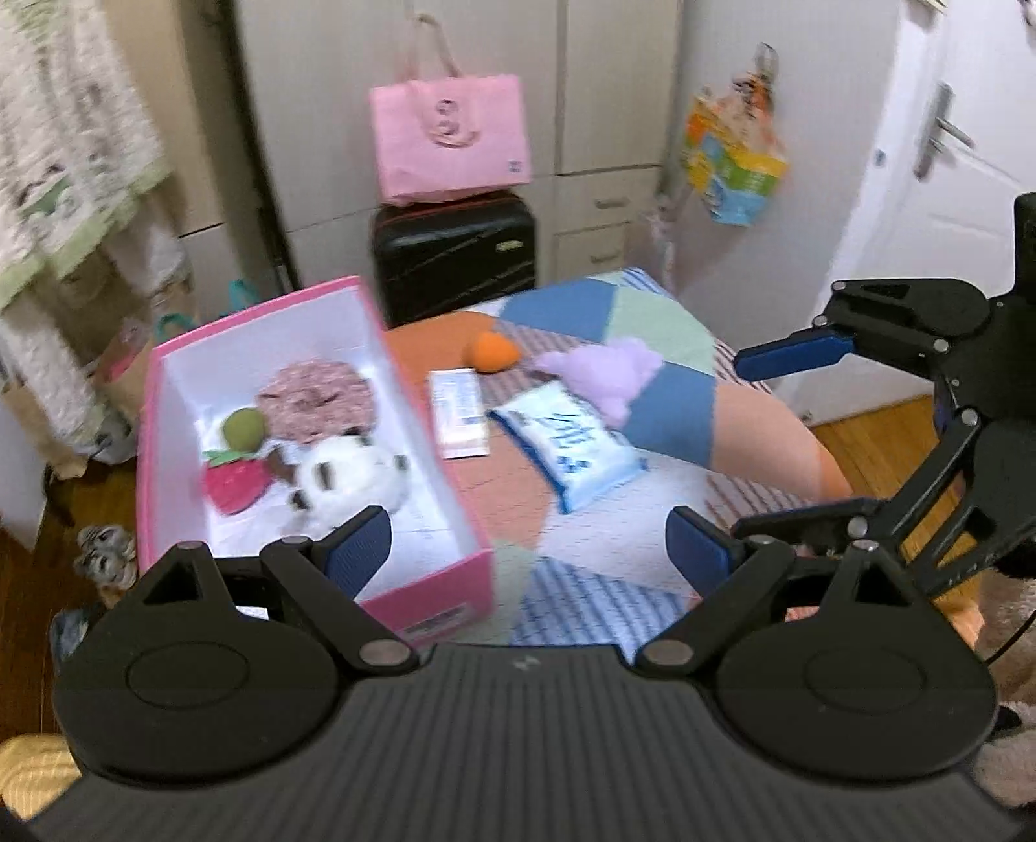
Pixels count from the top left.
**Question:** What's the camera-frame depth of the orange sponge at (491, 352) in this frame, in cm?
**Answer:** ~45 centimetres

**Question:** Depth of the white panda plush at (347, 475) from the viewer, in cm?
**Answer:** ~31 centimetres

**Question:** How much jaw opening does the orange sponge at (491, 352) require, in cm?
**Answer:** ~5 centimetres

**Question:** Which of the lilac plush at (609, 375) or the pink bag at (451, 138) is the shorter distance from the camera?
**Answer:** the lilac plush

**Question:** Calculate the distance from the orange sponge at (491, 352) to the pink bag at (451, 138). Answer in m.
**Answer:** ~0.65 metres

